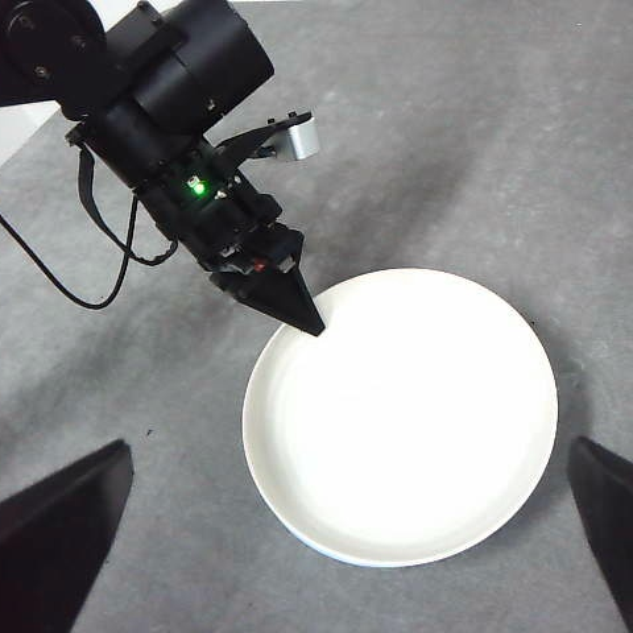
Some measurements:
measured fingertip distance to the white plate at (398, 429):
0.290 metres.
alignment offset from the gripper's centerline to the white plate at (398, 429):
Right 0.033 metres, down 0.148 metres.
